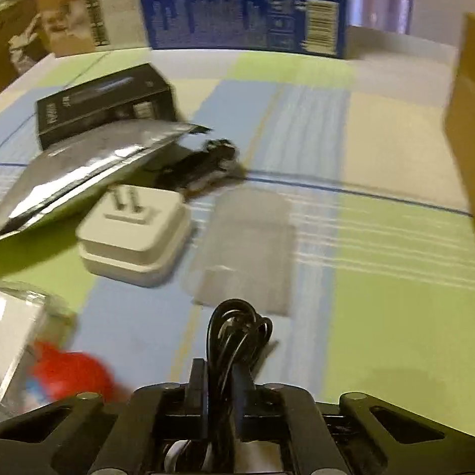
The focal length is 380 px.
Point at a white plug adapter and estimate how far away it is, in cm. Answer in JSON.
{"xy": [133, 236], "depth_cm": 21.8}
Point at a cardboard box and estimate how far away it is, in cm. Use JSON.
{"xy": [136, 91], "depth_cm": 30.1}
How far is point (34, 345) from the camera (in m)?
0.178
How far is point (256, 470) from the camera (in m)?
0.156
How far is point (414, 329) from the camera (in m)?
0.193
